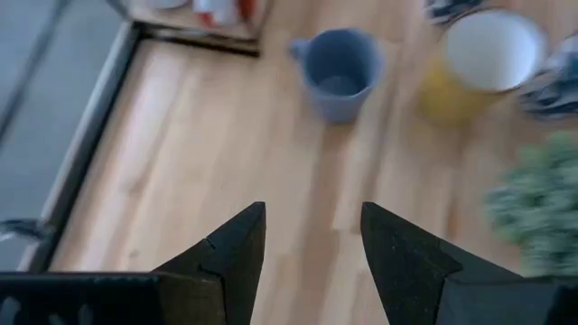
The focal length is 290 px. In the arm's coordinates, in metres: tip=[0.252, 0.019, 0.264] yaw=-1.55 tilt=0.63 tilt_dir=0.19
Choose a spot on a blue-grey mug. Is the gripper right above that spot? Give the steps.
Blue-grey mug: at (340, 73)
Going straight down, the gripper lands at: (326, 237)
Gap right in the picture ≈ 0.025 m
Gap up in the picture ≈ 0.218 m
Picture right, in the arm's axes = (cos(yaw), sin(yaw)) = (cos(-1.55), sin(-1.55)) = (0.021, -1.000)
Picture up, in the arm's axes = (-sin(yaw), cos(yaw)) = (1.000, 0.021)
Move = gap right × picture right + gap up × picture up = 0.025 × (0.021, -1.000) + 0.218 × (1.000, 0.021) = (0.219, -0.020) m
Goal = tip + move = (0.252, 0.019) + (0.219, -0.020) = (0.471, -0.001) m
Length of the move = √(0.219² + (-0.020)²) = 0.220 m
Lined up (within 0.02 m)? 0.220 ≥ 0.02, so no
